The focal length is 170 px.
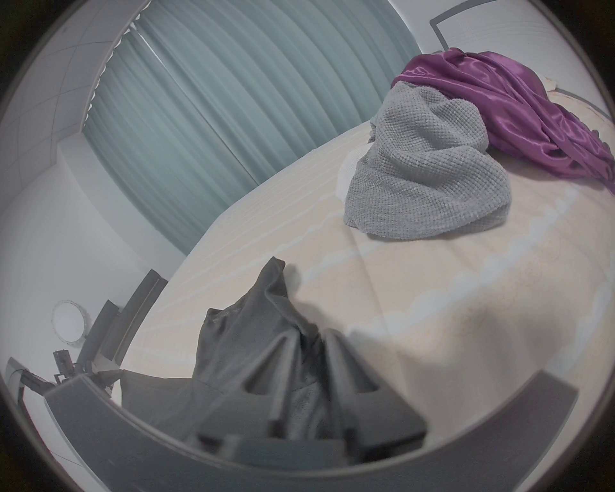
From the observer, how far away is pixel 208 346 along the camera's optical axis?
14.3cm

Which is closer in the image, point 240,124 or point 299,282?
point 299,282

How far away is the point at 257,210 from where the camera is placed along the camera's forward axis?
49.5 cm

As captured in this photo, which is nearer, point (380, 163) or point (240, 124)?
point (380, 163)

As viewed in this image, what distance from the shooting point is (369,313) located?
10.5cm

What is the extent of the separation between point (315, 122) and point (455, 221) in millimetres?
1341

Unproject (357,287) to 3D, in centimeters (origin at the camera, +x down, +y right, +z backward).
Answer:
(3.3, 3.9, -12.5)

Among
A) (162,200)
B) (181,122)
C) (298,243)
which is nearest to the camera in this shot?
(298,243)

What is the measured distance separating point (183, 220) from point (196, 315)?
215.0 centimetres

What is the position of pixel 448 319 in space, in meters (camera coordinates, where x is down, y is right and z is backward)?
(0.042, 0.081, -0.073)

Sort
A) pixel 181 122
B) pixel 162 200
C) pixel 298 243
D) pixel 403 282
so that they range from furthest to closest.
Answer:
pixel 162 200, pixel 181 122, pixel 298 243, pixel 403 282

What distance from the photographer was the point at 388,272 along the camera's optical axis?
4.65 inches

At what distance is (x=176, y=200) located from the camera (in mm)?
1618

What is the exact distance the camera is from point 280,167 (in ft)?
4.292

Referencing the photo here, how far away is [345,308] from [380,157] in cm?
13.3

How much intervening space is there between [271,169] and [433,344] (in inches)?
58.78

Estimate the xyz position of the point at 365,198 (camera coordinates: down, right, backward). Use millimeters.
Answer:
(-46, 57, -154)

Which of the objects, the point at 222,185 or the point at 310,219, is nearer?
the point at 310,219

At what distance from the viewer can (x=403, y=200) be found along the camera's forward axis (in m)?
0.125

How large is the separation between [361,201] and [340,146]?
17.53 inches

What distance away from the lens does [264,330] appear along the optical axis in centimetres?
12.0

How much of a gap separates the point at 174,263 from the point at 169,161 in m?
1.431

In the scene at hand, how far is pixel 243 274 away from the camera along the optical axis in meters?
0.250
